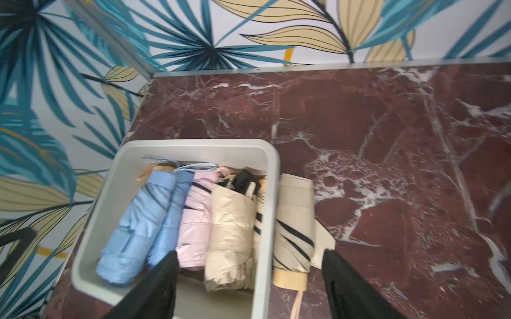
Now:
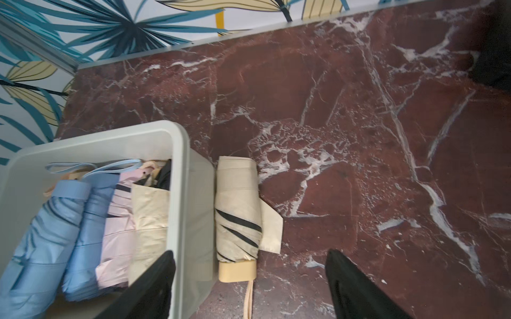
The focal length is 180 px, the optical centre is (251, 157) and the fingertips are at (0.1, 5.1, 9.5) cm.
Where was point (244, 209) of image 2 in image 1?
[303, 225]
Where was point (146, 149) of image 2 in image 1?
[221, 156]
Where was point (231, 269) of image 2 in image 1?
[286, 276]
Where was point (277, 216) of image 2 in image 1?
[329, 237]
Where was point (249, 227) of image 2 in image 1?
[306, 242]
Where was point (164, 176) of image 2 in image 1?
[242, 183]
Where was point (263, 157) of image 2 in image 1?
[319, 181]
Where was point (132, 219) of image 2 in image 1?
[207, 214]
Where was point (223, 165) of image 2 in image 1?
[286, 182]
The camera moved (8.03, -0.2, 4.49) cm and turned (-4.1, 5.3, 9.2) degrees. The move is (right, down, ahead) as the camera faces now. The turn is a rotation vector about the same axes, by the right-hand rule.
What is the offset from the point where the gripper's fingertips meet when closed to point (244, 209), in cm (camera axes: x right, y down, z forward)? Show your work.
Match in image 1: (303, 225)
Lens distortion: small
Without the rotation = (303, 225) rotated by (4.1, -5.3, -9.2) degrees = (293, 202)
Parallax in x = 293 - 244 = 49 px
Pixels from centre = 293 - 251 = 42 px
Depth = (focal length * move right - pixels from centre * move ahead) / parallax = (180 * 8.03 - 42 * 4.49) / 49 = (1445.4 - 188.58) / 49 = 1256.82 / 49 = 25.6 cm
Right of the camera ≈ -0.9 cm
Down from the camera ≈ 7.0 cm
From the fingertips = (right, down, depth) - fingertips = (-0.9, 7.0, 25.6) - (0.1, 5.1, 9.5) = (-1.0, 1.9, 16.1) cm
If I closed now, would that point be between the fingertips? no
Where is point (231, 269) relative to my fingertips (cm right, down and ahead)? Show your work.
Match in image 1: (286, 276)
Lens distortion: small
Without the rotation = (286, 276) rotated by (4.1, -5.3, -9.2) degrees = (284, 251)
Parallax in x = 284 - 231 = 53 px
Pixels from centre = 284 - 251 = 33 px
Depth = (focal length * move right - pixels from centre * move ahead) / parallax = (180 * 8.03 - 33 * 4.49) / 53 = (1445.4 - 148.17) / 53 = 1297.23 / 53 = 24.5 cm
Right of the camera ≈ -2.7 cm
Down from the camera ≈ 14.3 cm
From the fingertips = (right, down, depth) - fingertips = (-2.7, 14.3, 24.5) - (0.1, 5.1, 9.5) = (-2.8, 9.2, 15.0) cm
If I closed now, would that point be between the fingertips? no
